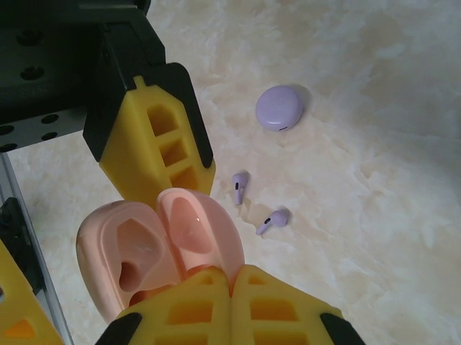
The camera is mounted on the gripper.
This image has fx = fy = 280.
**In the real world, how wide is the purple case at 281,108 in centimeters? A rough figure will do.**
Around 5 centimetres across.

**How far into the scene is the purple earbuds at 273,221, counting from the camera in centimeters? A rough figure will do.**
Its depth is about 27 centimetres.

**What distance is the pink case at 137,251 from the camera at in centimeters? A rough figure will do.**
Roughly 9 centimetres.

**camera to the purple case at 281,108 distance pls
Measure in centimeters. A rough figure will do.**
Its depth is about 29 centimetres.

